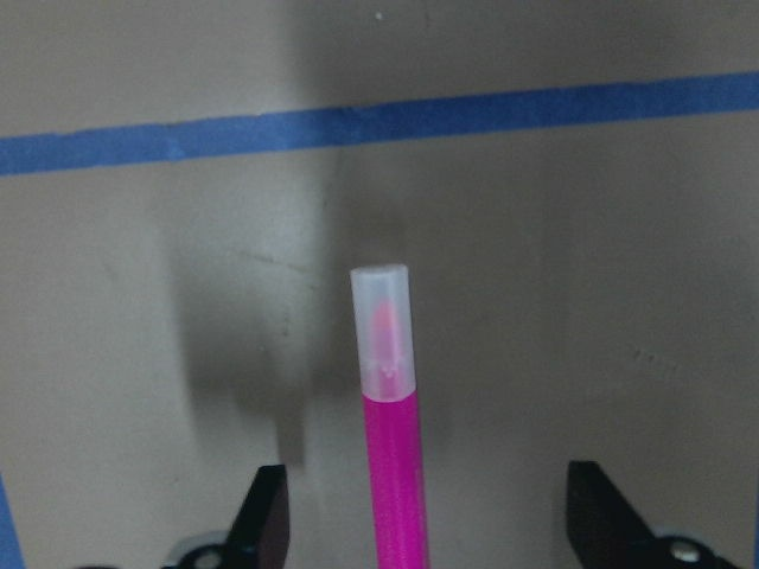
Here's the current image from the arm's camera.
L/R of the pen @ (x=381, y=287) w.r.t. gripper: left
the pen @ (x=381, y=287) vertical displacement from end effector boresight, wrist camera: up by 58 millimeters
the pen @ (x=381, y=287) camera depth: 153 millimeters
